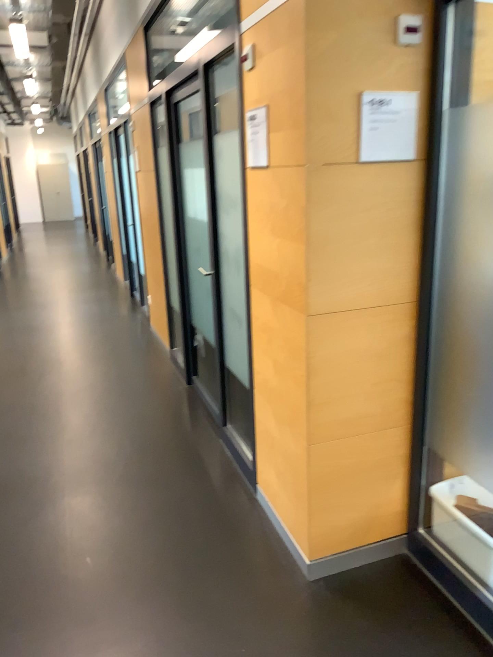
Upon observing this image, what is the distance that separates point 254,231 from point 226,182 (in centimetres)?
58

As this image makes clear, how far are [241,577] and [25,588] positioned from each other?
2.78ft

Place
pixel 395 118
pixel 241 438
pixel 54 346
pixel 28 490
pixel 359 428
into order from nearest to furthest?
1. pixel 395 118
2. pixel 359 428
3. pixel 28 490
4. pixel 241 438
5. pixel 54 346

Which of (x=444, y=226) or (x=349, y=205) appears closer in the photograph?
(x=349, y=205)

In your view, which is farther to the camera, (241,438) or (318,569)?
(241,438)

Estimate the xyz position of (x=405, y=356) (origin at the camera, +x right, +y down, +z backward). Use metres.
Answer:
(0.60, 0.13, -2.03)

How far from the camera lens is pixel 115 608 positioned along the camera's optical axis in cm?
203

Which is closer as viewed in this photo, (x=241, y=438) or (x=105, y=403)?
(x=241, y=438)

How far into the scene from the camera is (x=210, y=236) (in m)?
3.14

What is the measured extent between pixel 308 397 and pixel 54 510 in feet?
4.72

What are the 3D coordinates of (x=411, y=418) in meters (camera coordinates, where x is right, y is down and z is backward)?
(0.64, 0.38, -2.12)

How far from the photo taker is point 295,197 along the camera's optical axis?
1.87 metres

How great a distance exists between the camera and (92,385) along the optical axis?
411 cm

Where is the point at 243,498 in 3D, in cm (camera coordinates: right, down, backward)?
(-1, 86, -267)

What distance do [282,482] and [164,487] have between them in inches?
28.8

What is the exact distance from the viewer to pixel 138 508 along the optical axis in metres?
2.62

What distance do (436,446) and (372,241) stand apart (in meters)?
0.94

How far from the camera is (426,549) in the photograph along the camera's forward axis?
7.11 ft

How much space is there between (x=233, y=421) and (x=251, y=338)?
2.85 feet

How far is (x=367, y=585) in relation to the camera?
6.90ft

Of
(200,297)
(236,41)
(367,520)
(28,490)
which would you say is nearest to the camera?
(367,520)

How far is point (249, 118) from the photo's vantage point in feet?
7.26

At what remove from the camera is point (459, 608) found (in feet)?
6.38
